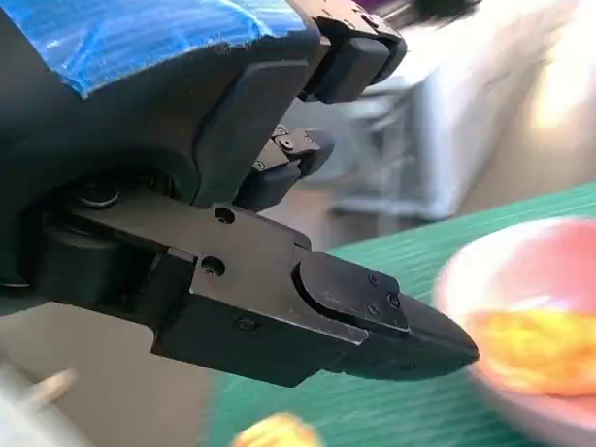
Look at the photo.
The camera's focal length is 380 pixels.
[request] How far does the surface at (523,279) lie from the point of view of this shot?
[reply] approximately 326mm
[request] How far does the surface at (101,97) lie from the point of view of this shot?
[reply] approximately 52mm
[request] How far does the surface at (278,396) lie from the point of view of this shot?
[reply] approximately 372mm
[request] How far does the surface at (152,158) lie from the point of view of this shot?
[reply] approximately 64mm
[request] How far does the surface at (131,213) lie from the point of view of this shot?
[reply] approximately 63mm
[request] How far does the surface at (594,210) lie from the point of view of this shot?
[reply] approximately 452mm
